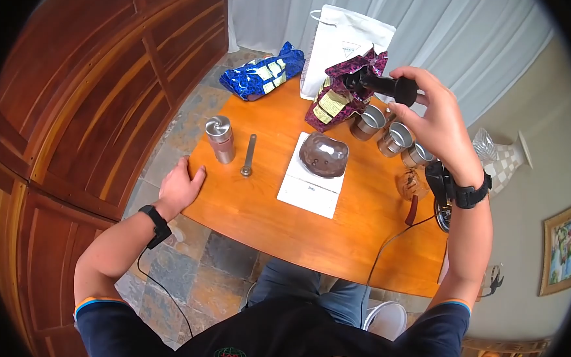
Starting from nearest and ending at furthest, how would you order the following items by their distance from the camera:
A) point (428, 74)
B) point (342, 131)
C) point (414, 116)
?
point (428, 74) < point (414, 116) < point (342, 131)

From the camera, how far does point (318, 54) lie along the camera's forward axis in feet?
1.397

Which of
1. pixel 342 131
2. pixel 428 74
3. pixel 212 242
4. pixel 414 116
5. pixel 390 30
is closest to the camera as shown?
pixel 428 74

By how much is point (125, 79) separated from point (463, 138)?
50.94 inches

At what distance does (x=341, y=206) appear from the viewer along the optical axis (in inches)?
18.16

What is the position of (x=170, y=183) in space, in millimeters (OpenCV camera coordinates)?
(-250, 9, 384)

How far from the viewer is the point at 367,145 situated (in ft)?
1.761

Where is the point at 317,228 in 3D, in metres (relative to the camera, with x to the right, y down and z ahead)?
(0.071, 0.111, 0.432)

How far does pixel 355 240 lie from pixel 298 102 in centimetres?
40.5

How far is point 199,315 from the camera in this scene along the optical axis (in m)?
0.884

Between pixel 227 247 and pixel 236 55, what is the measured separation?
5.454 feet

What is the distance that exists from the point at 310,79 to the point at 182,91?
49.10 inches

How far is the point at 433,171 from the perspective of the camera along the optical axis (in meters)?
0.218

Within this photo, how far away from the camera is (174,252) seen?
101.5 cm

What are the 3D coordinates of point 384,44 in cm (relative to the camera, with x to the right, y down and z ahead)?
(25.0, -34.4, 38.0)

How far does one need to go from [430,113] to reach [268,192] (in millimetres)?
357

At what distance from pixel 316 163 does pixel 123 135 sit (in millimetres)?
1132

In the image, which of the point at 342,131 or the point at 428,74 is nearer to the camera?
the point at 428,74

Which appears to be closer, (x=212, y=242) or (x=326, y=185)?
(x=326, y=185)

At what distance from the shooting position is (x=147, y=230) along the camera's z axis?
29.6 centimetres

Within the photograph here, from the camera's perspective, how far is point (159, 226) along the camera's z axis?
1.098 ft

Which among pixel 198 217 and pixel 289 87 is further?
pixel 289 87

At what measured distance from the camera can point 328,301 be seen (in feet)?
1.782
